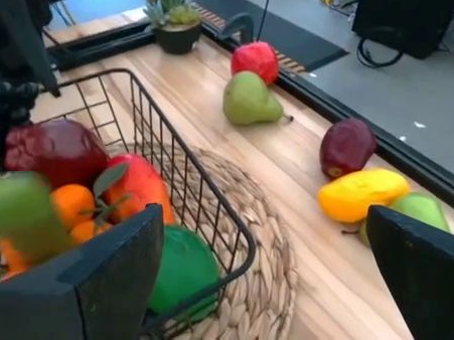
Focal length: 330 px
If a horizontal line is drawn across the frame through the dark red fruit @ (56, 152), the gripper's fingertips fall below it.
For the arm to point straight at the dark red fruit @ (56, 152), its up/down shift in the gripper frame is 4.2 cm down.
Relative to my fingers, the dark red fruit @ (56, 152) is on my left.
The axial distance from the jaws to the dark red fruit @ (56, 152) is 18.3 cm.
